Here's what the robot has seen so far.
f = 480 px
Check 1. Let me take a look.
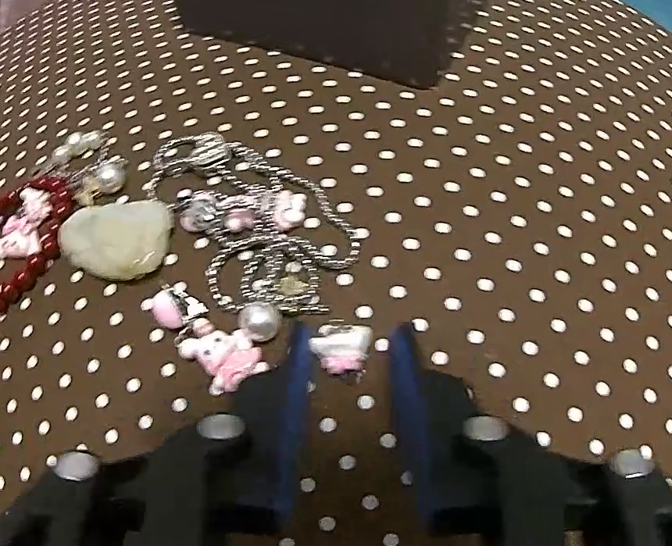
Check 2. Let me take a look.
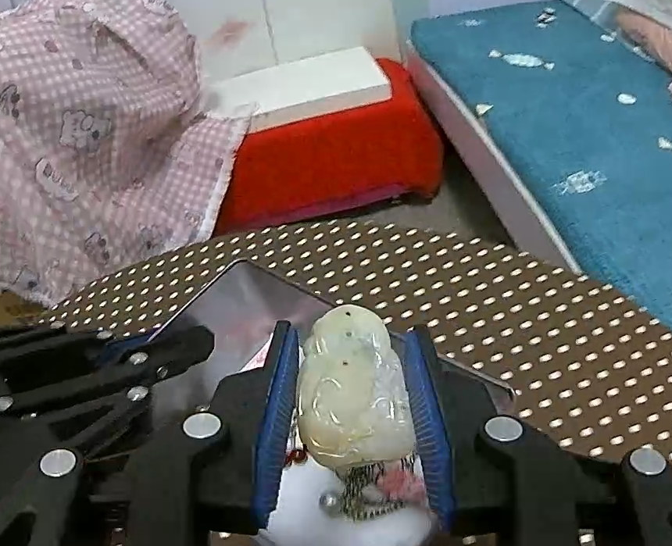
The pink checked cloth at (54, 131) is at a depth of 71.0cm.
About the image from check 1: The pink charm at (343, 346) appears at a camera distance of 13.0cm.
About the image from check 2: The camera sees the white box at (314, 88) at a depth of 117.6cm.
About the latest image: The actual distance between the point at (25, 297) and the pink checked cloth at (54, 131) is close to 33.7cm.
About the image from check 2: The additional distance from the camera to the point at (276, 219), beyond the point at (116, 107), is 46.2cm.
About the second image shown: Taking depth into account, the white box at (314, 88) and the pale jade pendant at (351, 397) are 117.4cm apart.
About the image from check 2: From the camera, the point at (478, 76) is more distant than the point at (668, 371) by 79.8cm.
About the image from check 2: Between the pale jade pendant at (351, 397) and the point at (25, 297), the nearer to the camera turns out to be the pale jade pendant at (351, 397).
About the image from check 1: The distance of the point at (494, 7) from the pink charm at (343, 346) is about 19.9cm.
